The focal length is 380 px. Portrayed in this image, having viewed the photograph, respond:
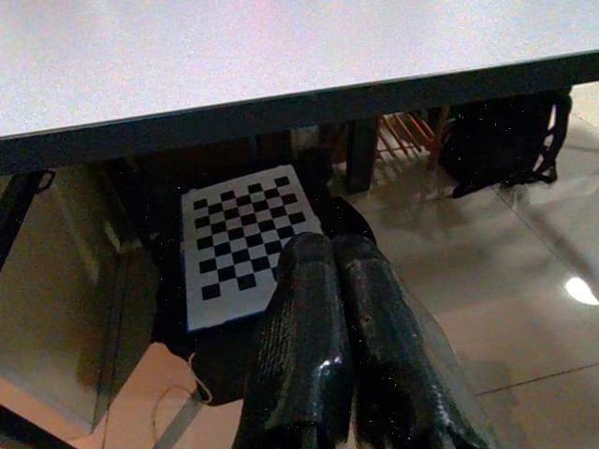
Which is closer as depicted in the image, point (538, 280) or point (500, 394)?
point (500, 394)

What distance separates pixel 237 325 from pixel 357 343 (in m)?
0.602

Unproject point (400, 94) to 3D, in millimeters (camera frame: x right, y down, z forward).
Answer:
(45, -57, 169)

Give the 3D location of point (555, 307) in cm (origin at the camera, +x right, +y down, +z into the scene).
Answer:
(59.0, 19.9, 86.7)

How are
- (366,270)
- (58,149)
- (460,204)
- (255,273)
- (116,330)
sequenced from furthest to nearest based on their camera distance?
(460,204) > (116,330) > (255,273) > (58,149) > (366,270)

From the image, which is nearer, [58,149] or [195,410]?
[58,149]

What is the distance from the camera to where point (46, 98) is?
0.168 metres

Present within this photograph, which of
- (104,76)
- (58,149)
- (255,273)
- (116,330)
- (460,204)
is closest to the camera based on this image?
(58,149)

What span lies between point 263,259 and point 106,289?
45.9cm

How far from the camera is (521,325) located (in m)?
0.847

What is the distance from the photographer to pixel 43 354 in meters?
0.634

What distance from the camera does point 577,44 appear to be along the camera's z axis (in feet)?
0.578

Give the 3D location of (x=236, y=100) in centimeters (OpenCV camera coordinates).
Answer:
(-2.6, -5.0, 15.7)

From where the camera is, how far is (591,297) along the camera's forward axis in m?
0.874

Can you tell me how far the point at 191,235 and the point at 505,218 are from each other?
85.7 centimetres

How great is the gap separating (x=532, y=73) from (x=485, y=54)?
0.023 m

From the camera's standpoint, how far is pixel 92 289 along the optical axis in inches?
33.50

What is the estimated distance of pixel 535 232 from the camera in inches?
40.19

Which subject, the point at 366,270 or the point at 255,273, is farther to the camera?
the point at 255,273

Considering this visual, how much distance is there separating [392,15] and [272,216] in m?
0.601

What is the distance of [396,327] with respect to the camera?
6.2 cm

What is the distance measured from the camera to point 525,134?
99.8cm

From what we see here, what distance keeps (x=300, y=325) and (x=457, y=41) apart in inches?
7.16
